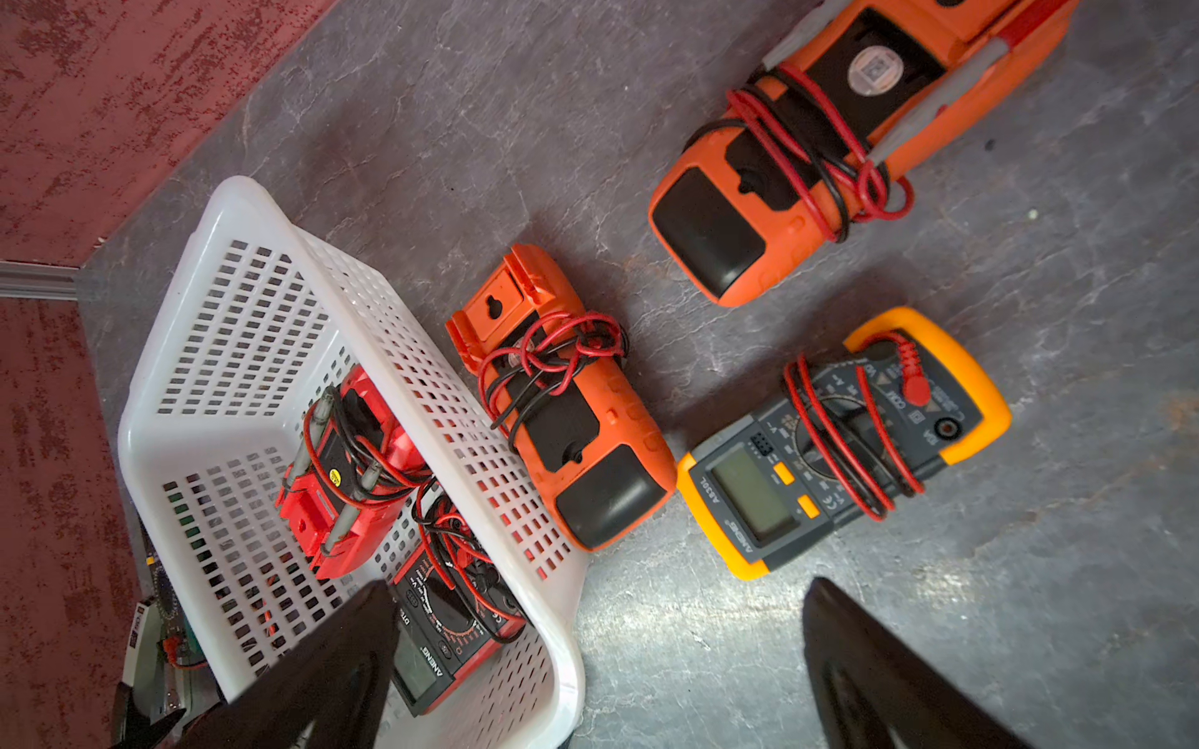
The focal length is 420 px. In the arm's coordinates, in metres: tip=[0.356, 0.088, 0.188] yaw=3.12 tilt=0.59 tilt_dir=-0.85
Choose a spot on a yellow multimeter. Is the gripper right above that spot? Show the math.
Yellow multimeter: pixel (848, 435)
Where the gripper would land: (705, 457)
Gap right in the image ≈ 0.065 m
Gap up in the image ≈ 0.019 m
Image right, in the arm's axes = (cos(yaw), sin(yaw)) = (cos(3.12), sin(3.12)) = (-1.000, 0.022)
Image up, in the arm's axes = (-sin(yaw), cos(yaw)) = (-0.022, -1.000)
Move = gap right × image right + gap up × image up = 0.065 × (-1.000, 0.022) + 0.019 × (-0.022, -1.000) = (-0.065, -0.018) m
Goal = tip + move = (0.356, 0.088) + (-0.065, -0.018) = (0.291, 0.070) m
Distance to move = √((-0.065)² + (-0.018)²) = 0.067 m
Lined up (within 0.02 m)? 0.067 ≥ 0.02, so no
